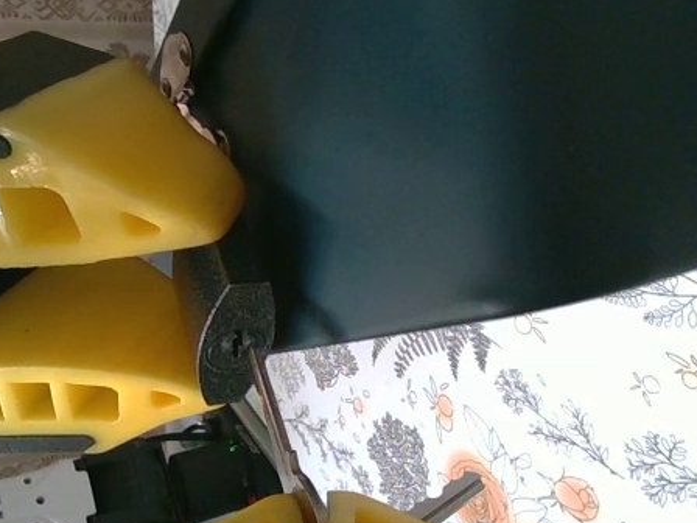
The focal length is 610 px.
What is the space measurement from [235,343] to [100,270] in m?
0.053

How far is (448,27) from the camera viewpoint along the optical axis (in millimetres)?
69

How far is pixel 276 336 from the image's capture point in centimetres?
11.4

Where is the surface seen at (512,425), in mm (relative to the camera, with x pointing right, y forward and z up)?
(65, 245, -66)

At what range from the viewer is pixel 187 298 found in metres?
0.110

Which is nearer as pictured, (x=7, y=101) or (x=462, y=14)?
(x=462, y=14)

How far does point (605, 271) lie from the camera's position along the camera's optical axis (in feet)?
0.204

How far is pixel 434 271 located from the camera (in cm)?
7.7

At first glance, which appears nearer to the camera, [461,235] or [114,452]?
[461,235]

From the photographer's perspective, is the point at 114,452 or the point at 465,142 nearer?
the point at 465,142

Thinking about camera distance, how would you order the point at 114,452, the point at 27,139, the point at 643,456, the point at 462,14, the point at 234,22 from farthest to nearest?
the point at 114,452, the point at 643,456, the point at 234,22, the point at 27,139, the point at 462,14

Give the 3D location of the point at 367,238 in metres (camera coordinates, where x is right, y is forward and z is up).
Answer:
(0.003, 0.088, 0.003)

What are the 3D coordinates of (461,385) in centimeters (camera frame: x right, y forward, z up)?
(4.9, 26.8, -5.4)

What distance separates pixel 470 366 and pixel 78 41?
22.56 inches

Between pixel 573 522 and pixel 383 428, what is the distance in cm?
12.3

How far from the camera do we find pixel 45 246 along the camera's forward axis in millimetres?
98

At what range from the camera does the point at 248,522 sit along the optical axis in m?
0.078

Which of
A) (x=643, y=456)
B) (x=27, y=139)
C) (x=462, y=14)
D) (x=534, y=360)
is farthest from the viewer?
(x=534, y=360)

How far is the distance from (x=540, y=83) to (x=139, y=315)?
0.093 metres

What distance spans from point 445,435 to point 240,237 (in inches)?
8.12

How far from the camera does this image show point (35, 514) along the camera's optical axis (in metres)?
0.398

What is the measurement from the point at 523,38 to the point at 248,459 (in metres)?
0.496

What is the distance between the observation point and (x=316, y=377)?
39.1 centimetres
